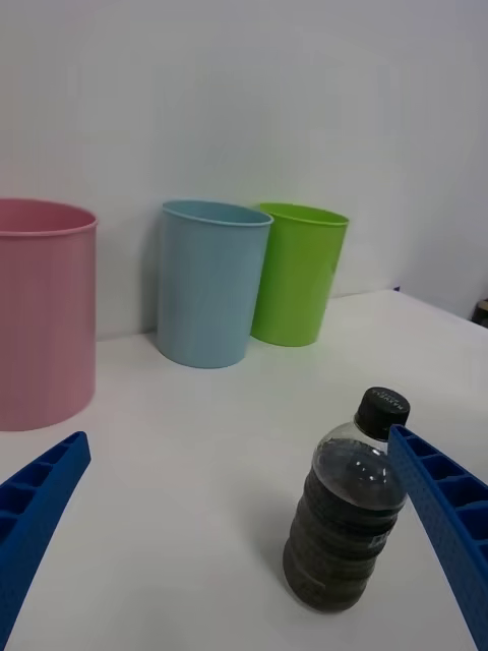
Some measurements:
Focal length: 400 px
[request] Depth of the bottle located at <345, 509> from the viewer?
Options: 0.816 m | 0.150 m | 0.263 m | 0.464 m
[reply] 0.263 m
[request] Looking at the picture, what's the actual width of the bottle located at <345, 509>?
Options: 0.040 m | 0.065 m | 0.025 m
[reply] 0.065 m
